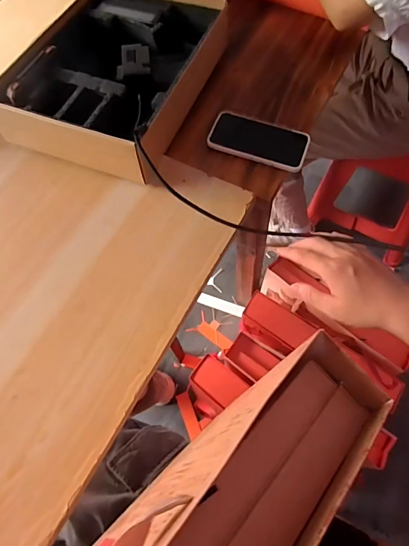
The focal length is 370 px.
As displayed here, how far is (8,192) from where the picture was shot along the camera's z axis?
1.889ft

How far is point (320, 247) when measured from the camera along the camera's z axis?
0.45 m

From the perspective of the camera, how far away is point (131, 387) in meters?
0.44

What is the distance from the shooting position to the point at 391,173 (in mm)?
972

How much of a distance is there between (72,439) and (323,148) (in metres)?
0.93

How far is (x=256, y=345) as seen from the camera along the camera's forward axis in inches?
33.25

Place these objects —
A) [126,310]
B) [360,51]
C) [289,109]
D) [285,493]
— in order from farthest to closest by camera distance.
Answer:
[360,51]
[289,109]
[126,310]
[285,493]

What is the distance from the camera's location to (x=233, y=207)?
531mm

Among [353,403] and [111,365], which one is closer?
[353,403]

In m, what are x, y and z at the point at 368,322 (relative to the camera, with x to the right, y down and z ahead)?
(0.178, 0.052, 0.400)

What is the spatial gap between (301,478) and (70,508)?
27.5cm

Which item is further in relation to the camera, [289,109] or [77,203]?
[289,109]

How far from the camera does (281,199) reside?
1069 millimetres

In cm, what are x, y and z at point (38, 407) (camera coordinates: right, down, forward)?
(-19.6, 15.8, 44.7)

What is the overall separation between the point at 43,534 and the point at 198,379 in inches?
17.59

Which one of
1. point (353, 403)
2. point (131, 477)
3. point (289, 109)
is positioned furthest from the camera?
point (289, 109)

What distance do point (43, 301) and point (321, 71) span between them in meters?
0.61

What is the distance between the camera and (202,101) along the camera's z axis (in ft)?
2.06

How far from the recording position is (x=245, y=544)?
0.23 meters

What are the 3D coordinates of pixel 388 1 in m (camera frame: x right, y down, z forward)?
(0.292, -0.433, 0.556)

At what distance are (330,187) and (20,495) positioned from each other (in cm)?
108.3

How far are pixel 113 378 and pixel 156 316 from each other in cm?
9.0

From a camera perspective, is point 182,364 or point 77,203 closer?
point 77,203
